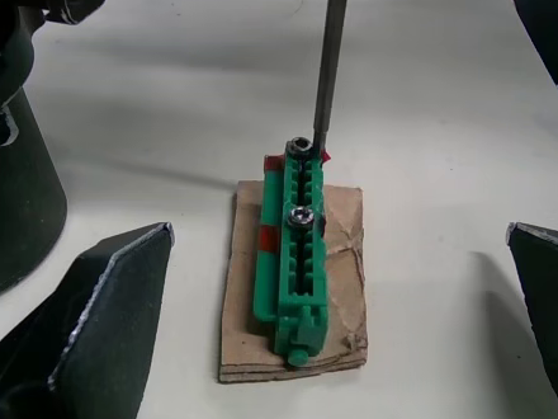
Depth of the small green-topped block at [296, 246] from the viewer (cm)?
Approx. 9.4 cm
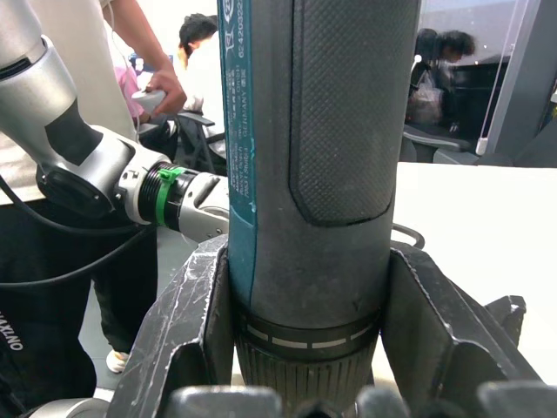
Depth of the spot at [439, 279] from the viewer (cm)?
Approx. 6.9 cm
